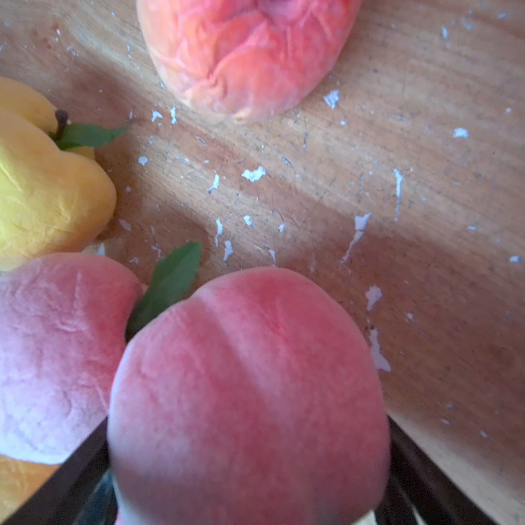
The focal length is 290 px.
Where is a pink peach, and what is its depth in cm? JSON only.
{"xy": [248, 434], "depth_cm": 6.3}
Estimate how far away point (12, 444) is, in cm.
9.3
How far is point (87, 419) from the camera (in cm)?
9.6
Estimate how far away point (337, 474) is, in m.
0.066
